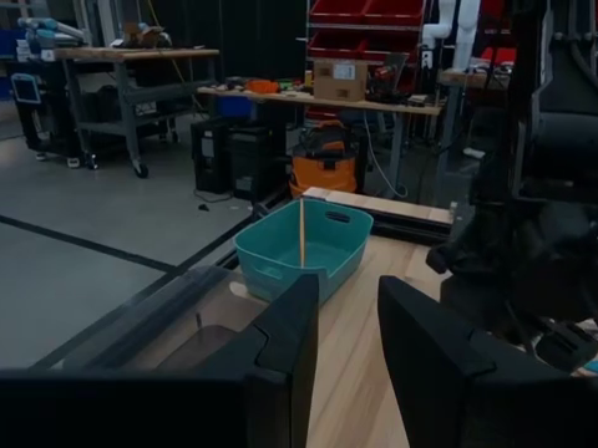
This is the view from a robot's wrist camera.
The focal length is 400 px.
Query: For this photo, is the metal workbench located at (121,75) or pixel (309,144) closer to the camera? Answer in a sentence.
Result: When the metal workbench located at (121,75) and pixel (309,144) are compared by distance to the camera, the closer is pixel (309,144).
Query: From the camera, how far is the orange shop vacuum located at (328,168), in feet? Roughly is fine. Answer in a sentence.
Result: In this image, the depth of the orange shop vacuum located at (328,168) is roughly 9 feet.
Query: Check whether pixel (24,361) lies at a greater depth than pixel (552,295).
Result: yes
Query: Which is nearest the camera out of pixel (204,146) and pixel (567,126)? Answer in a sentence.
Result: From the camera's viewpoint, the closer of pixel (204,146) and pixel (567,126) is pixel (567,126).
